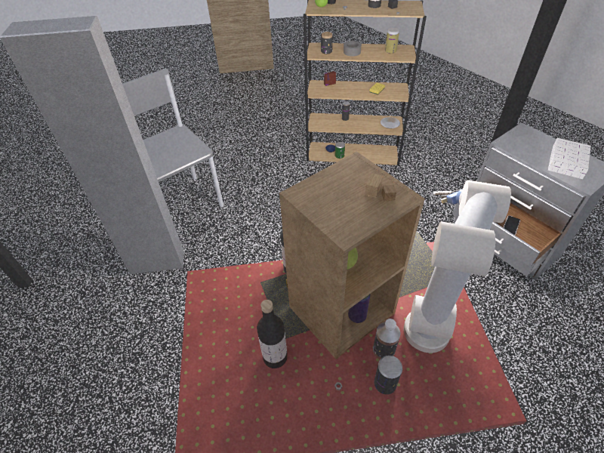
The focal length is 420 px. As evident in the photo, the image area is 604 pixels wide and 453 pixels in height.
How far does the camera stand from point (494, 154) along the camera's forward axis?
7.337 feet

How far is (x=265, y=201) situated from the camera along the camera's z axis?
116.04 inches

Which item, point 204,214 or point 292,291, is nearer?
point 292,291

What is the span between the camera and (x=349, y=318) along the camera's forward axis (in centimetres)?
137.8

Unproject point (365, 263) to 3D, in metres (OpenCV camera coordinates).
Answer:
(0.181, 0.107, 1.207)

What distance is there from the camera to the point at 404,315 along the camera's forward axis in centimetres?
139.8

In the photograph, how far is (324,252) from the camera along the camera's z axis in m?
0.996

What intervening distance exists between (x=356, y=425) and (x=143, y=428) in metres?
1.240

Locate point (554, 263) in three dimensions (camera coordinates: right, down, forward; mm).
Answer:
(1513, 219, 2525)

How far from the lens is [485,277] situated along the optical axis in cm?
246.9

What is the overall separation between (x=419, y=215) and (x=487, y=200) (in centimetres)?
25.2

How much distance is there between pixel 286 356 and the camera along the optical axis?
4.227ft

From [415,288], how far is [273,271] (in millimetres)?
506

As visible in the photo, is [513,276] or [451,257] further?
[513,276]

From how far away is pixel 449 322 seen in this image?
1221mm

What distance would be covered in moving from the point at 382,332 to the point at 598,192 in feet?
5.054
